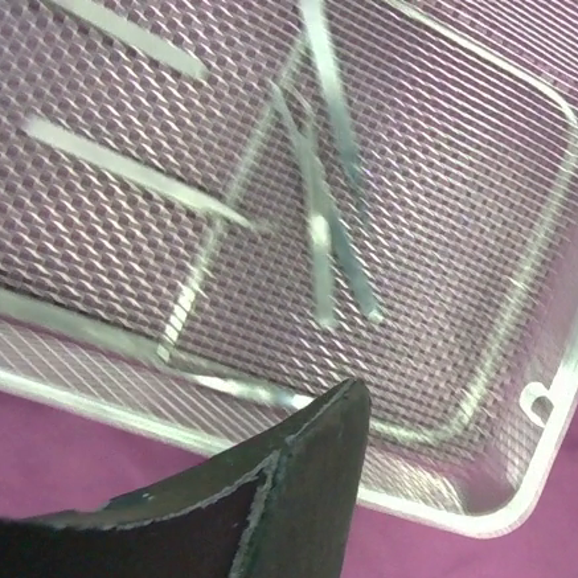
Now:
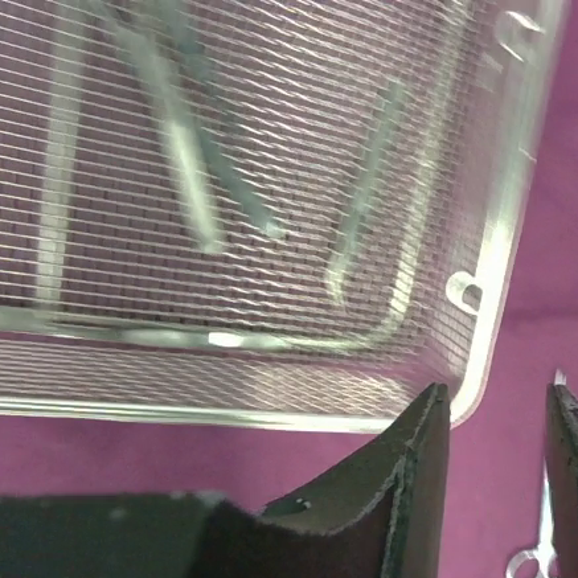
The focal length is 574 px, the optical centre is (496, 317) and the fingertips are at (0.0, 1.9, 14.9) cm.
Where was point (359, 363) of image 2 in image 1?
[418, 455]
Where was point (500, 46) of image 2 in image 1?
out of view
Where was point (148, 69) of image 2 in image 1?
[308, 166]
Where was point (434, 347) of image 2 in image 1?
[493, 455]
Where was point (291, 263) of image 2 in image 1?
[380, 349]
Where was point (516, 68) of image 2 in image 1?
out of view
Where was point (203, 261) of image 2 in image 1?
[305, 330]
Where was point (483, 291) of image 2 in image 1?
[553, 406]
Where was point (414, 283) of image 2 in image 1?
[485, 391]
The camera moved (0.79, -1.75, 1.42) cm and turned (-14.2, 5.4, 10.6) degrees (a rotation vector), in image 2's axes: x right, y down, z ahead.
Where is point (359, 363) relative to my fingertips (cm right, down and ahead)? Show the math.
In image 1: (418, 455)
Lens distortion: small
With the camera's turn undone = (418, 455) rotated by (14.2, -5.4, -10.6) degrees = (379, 329)
Shift in y = 329 - 363 = -34 px
Pixels from centre = 329 - 317 = 12 px
Depth = (focal length * move down - pixels from centre * move ahead) / shift = (574 * (-1.75) - 12 * 1.42) / (-34) = (-1004.5 - 17.04) / (-34) = -1021.54 / (-34) = 30.0 cm
Right of the camera = (x - centre x) * depth / focal length = (359 - 496) * 30.0 / 574 = -7.2 cm
Down from the camera = (y - centre y) * depth / focal length = (363 - 317) * 30.0 / 574 = 2.4 cm
From the fingertips = (right, down, depth) - fingertips = (-7.2, 2.4, 30.0) - (0.0, 1.9, 14.9) = (-7.2, 0.5, 15.1) cm
Would the fingertips close on that exact spot? no
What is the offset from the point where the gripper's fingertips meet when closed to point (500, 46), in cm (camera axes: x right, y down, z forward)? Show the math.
In image 1: out of view, so can't triangulate
Depth ≈ 24.7 cm
Right of the camera = (x - centre x) * depth / focal length = (500 - 496) * 24.7 / 574 = 0.2 cm
Down from the camera = (y - centre y) * depth / focal length = (46 - 317) * 24.7 / 574 = -11.7 cm
From the fingertips = (right, down, depth) - fingertips = (0.2, -11.7, 24.7) - (0.0, 1.9, 14.9) = (0.2, -13.6, 9.8) cm
Would the fingertips close on that exact spot? no
